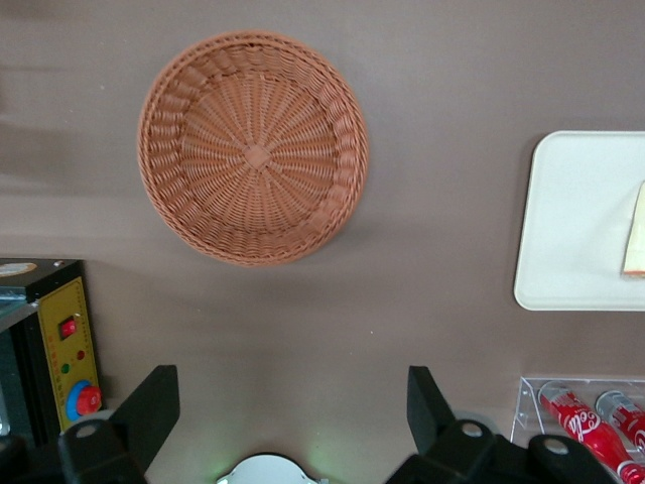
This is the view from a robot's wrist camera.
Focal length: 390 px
Q1. Project the fingertip-to-basket at <254, 147> vector onto the approach axis: how long is it?
A1. 39.9 centimeters

Q2. The basket at <254, 147> right of the gripper? (yes/no)
A2. no

Q3. which way in the cam pic up or down so the jaws face the basket at <254, 147>
A3. up

